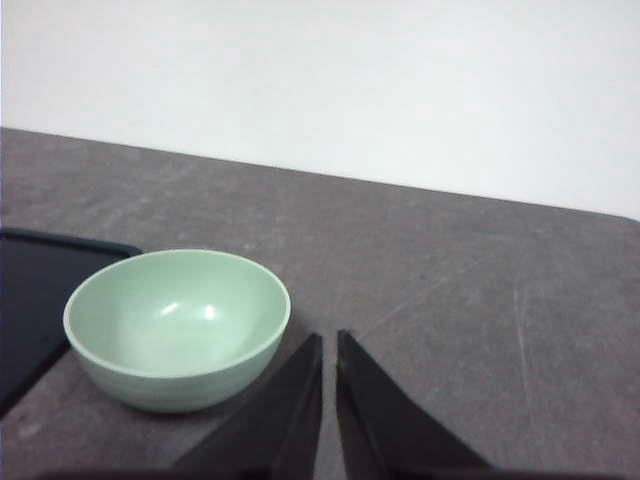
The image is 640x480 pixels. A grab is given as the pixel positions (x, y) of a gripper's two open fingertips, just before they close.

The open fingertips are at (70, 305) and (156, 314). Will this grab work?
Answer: Yes

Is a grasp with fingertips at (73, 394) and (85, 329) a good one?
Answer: No

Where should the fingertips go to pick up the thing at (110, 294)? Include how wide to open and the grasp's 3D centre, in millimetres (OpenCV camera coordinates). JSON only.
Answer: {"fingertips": [[25, 363], [131, 355]], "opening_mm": 58, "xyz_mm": [-151, 73, 276]}

